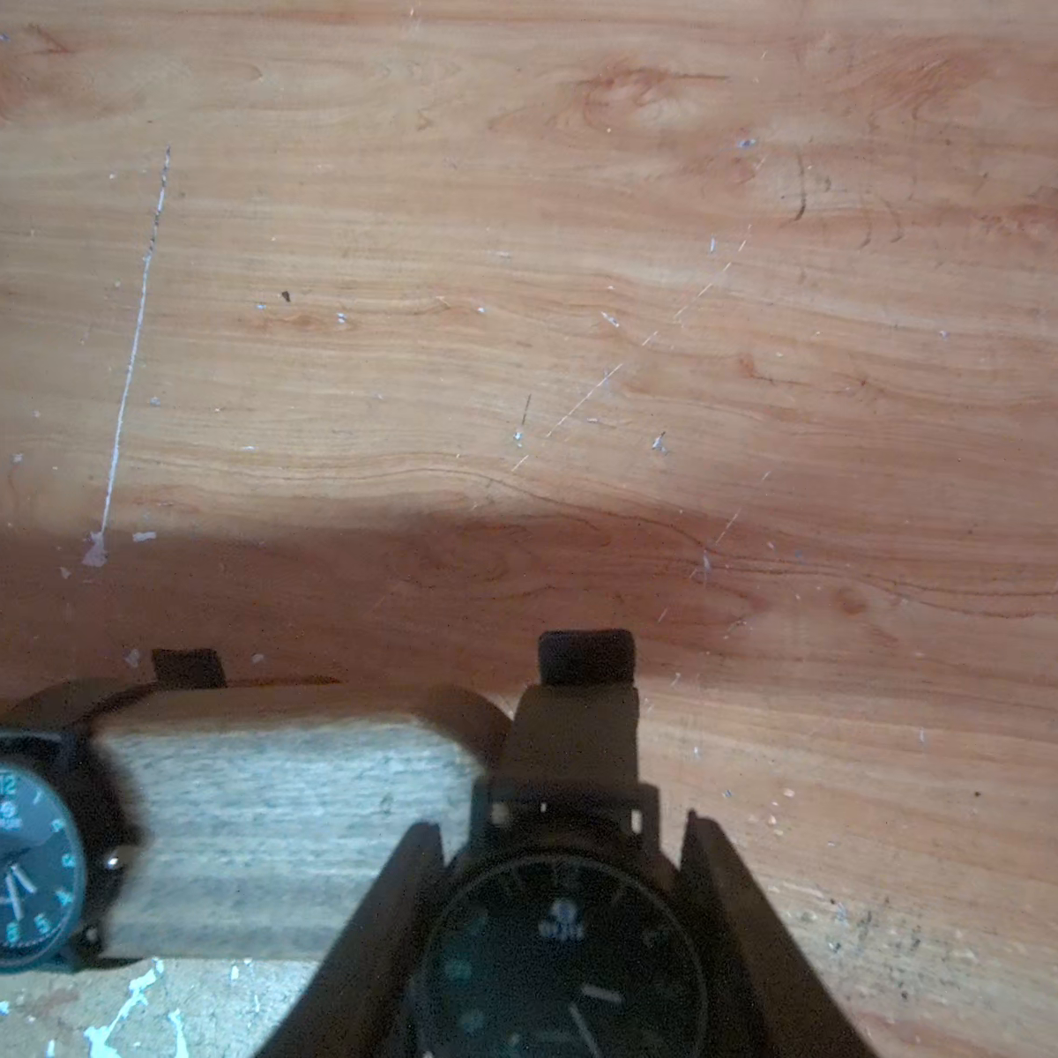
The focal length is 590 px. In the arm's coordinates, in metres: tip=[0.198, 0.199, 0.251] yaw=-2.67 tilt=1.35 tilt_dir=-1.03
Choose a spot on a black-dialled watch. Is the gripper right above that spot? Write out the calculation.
Black-dialled watch: at (22, 831)
Where the gripper would land: (569, 854)
Offset right in the image ~ -0.114 m
Offset up in the image ~ 0.013 m
Image right, in the arm's axes = (cos(yaw), sin(yaw)) = (cos(-2.67), sin(-2.67)) = (-0.891, -0.454)
Image up, in the arm's axes = (-sin(yaw), cos(yaw)) = (0.454, -0.891)
Move = offset right * image right + offset up * image up = -0.114 * (-0.891, -0.454) + 0.013 * (0.454, -0.891) = (0.107, 0.040) m
Target = tip + move = (0.198, 0.199) + (0.107, 0.040) = (0.305, 0.239) m
Length of the move = sqrt(0.107**2 + 0.040**2) = 0.114 m
Lined up (within 0.02 m)? 0.114 >= 0.02, so no
